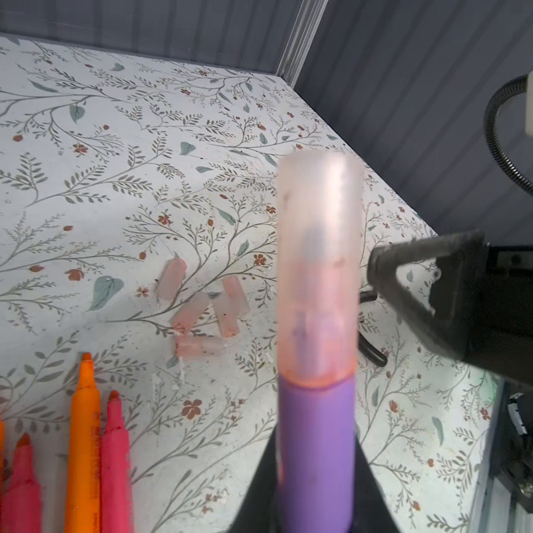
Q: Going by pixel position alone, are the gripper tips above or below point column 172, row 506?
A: Above.
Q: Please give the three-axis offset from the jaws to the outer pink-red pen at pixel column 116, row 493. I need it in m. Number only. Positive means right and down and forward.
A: -0.109, 0.094, 0.033
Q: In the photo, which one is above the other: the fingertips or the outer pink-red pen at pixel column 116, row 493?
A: The fingertips.
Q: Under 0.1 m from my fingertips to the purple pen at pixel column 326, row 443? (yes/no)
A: Yes.
